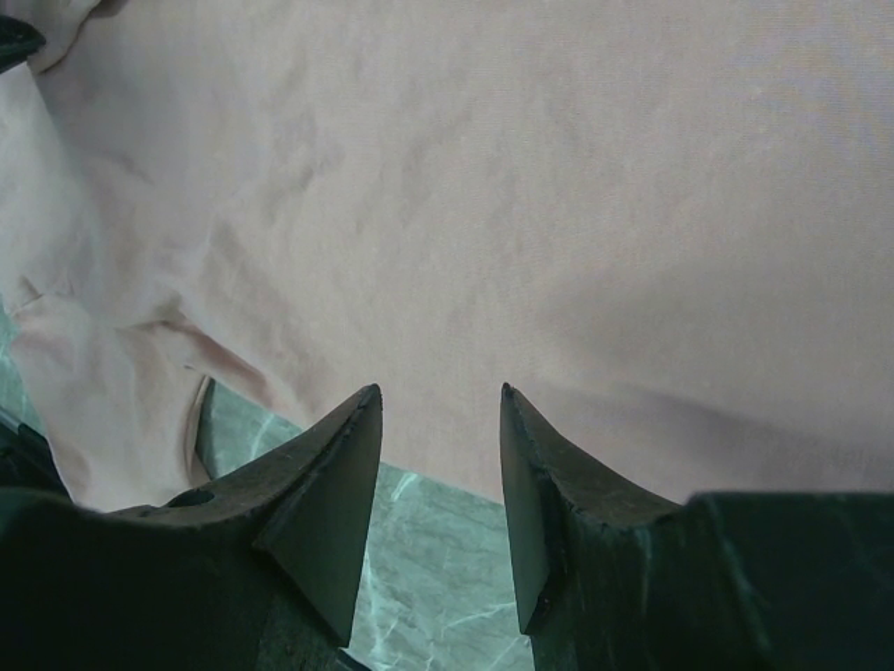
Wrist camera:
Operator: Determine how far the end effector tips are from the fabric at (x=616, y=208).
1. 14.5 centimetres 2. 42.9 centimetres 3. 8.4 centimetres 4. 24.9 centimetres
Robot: 3
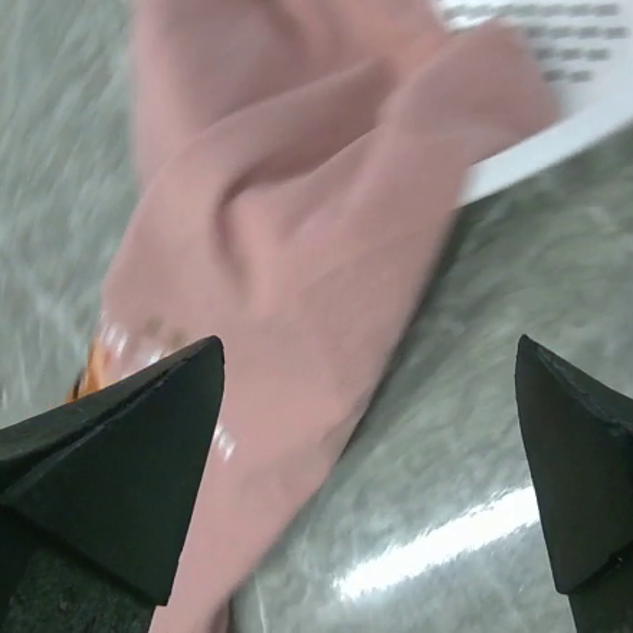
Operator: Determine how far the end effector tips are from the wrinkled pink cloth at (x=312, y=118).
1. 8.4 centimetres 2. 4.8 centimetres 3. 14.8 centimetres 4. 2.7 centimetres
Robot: 3
